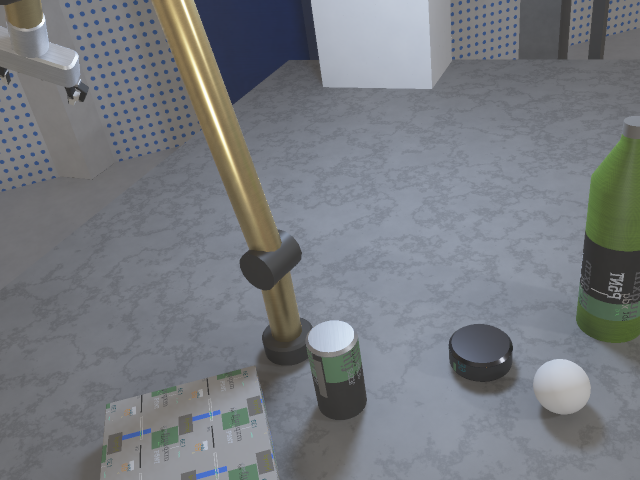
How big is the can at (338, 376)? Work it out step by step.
Real size ≈ 13.2 cm
Endpoints: (328, 321), (347, 419)
Apparent size = √((347 - 328)² + (419 - 321)²) = 100 px
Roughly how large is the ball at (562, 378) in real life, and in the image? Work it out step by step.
Real size ≈ 6.4 cm
Endpoints: (562, 359), (562, 413)
Apparent size = 413 - 359 = 54 px
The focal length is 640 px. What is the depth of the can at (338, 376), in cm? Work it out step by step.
Depth = focal length · real size / apparent size = 640 · 13.2 / 100 = 84.5 cm
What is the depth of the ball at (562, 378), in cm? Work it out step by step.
Depth = focal length · real size / apparent size = 640 · 6.4 / 54 = 75.9 cm
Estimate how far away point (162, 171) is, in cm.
155.0
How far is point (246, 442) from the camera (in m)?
0.75
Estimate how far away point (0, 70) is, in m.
0.94
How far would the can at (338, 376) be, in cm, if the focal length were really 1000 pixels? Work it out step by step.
Depth = focal length · real size / apparent size = 1000 · 13.2 / 100 = 132.0 cm
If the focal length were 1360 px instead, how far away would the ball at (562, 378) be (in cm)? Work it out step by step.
Depth = focal length · real size / apparent size = 1360 · 6.4 / 54 = 161.2 cm
